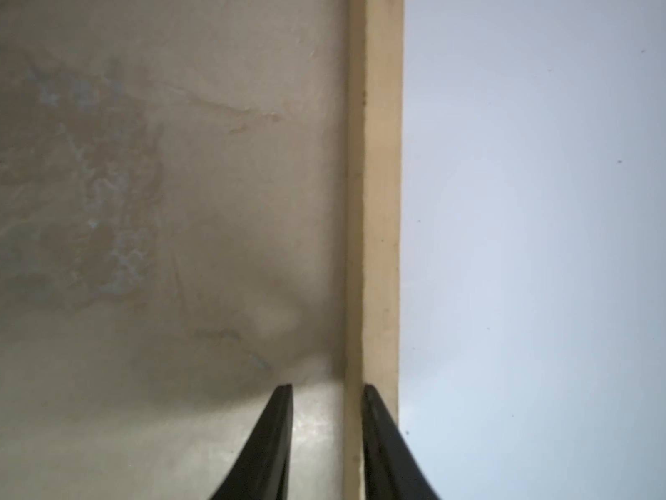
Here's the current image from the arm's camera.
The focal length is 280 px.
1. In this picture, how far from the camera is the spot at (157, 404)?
105mm
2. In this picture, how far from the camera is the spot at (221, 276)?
107mm
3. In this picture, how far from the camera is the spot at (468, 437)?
137mm
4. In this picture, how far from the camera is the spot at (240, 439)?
113mm
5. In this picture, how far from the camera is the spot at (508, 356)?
139mm
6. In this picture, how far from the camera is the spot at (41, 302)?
94mm
